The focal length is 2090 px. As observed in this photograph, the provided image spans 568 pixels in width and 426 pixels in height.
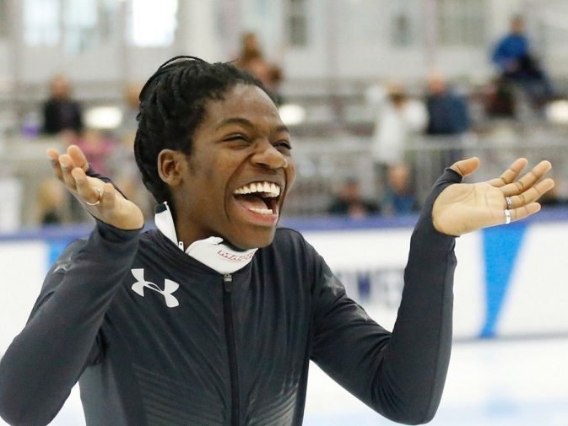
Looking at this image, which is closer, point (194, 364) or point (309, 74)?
point (194, 364)

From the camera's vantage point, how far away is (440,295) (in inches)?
160

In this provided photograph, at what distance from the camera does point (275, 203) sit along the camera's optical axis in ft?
13.6

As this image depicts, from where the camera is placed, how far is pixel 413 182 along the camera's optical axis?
20067mm

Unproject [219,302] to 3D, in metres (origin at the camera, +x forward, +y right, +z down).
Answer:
(4.26, -0.13, 0.18)

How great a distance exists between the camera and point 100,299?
11.9 ft

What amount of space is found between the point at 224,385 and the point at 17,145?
54.2 ft

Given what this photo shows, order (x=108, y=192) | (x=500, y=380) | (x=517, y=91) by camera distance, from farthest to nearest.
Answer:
(x=517, y=91), (x=500, y=380), (x=108, y=192)

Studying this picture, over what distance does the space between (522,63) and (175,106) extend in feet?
69.6

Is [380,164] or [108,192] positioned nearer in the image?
[108,192]

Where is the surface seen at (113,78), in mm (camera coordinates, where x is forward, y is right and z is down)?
(28085, -2293, -1805)

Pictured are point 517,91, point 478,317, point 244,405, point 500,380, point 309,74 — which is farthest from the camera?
point 309,74

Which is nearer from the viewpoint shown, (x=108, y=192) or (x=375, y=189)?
(x=108, y=192)

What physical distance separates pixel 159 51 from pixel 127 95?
20.4 feet

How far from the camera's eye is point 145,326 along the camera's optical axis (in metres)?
4.15

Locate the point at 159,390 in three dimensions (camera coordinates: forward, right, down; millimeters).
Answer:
(4108, -246, 349)

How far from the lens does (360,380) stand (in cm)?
436

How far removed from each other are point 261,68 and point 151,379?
51.0 ft

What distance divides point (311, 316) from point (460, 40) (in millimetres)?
27010

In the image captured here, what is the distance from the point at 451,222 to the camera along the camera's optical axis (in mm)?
3990

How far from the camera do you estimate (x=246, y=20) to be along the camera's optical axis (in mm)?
28233

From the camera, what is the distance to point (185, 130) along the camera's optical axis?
4.20 meters

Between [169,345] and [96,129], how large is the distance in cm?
1754
